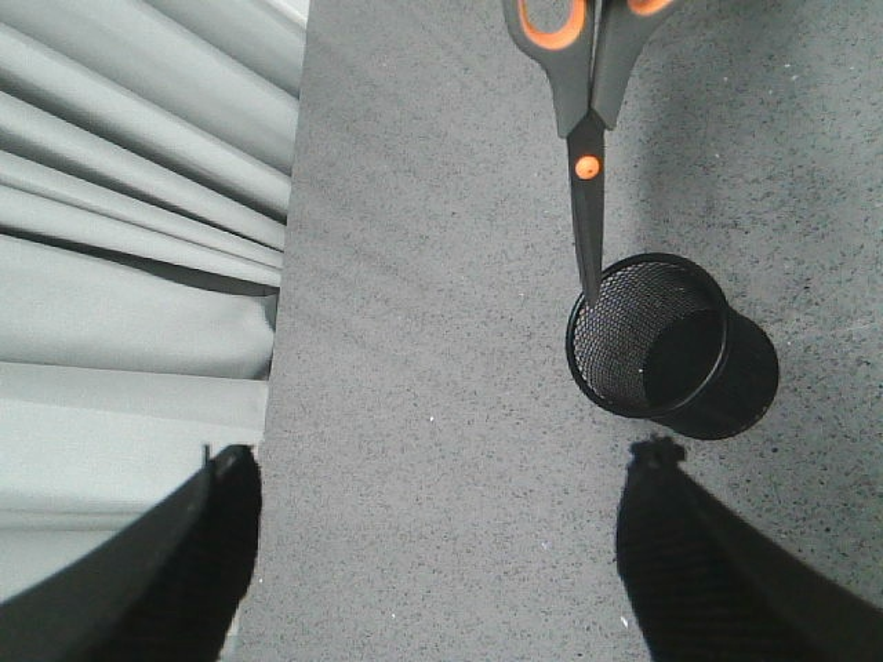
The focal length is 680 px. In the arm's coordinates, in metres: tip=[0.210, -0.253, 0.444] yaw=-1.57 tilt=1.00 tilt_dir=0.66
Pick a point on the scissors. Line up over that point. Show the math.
Scissors: at (585, 137)
Where the gripper would land: (869, 558)
Gap right in the picture ≈ -0.034 m
Gap up in the picture ≈ 0.154 m
Picture right, in the arm's axes = (cos(yaw), sin(yaw)) = (cos(-1.57), sin(-1.57)) = (0.001, -1.000)
Picture up, in the arm's axes = (-sin(yaw), cos(yaw)) = (1.000, 0.001)
Move = gap right * picture right + gap up * picture up = -0.034 * (0.001, -1.000) + 0.154 * (1.000, 0.001) = (0.154, 0.034) m
Goal = tip + move = (0.210, -0.253) + (0.154, 0.034) = (0.364, -0.219) m
Distance to move = sqrt(0.154^2 + 0.034^2) = 0.158 m
Lined up before the move (within 0.02 m)? 0.158 >= 0.02, so no
